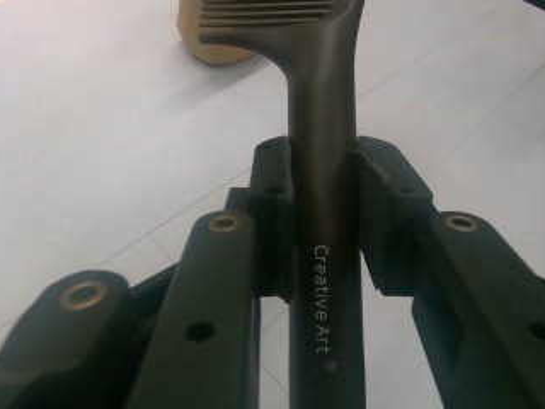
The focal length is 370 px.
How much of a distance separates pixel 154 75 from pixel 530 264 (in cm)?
32.5

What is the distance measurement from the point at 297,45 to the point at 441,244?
6.1cm

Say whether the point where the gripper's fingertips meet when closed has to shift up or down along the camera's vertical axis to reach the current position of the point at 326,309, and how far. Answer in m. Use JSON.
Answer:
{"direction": "down", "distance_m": 0.030}

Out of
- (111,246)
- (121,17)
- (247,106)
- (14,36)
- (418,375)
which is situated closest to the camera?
(418,375)

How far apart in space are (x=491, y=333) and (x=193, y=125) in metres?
0.268

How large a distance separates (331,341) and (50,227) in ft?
0.685

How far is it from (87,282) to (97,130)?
0.243 m

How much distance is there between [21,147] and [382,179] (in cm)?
27.1

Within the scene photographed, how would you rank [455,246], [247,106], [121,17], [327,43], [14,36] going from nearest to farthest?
[455,246] → [327,43] → [247,106] → [14,36] → [121,17]

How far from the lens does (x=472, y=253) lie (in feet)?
0.220

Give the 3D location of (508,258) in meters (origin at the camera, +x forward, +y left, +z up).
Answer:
(0.066, -0.044, -0.010)

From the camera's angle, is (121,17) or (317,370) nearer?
(317,370)

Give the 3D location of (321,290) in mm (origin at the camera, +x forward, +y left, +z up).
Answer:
(91, -12, -21)

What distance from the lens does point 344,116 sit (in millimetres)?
93

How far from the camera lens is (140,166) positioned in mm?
265

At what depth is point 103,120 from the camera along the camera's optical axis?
0.286 metres

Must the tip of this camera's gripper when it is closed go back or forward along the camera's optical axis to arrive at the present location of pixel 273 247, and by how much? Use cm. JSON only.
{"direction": "back", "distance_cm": 2.4}

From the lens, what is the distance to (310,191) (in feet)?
0.314

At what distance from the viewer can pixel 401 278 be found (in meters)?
0.086

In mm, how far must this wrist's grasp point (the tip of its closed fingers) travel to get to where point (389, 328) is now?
140

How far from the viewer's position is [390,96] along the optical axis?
330 millimetres

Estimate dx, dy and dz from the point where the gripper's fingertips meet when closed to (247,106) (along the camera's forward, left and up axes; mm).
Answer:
(200, 32, 76)

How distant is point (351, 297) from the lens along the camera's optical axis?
9.1 cm

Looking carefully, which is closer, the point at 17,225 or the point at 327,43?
the point at 327,43

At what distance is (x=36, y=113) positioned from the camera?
285 millimetres

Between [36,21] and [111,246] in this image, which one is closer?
[111,246]

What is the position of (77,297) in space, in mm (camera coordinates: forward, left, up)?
(64, 32, -16)
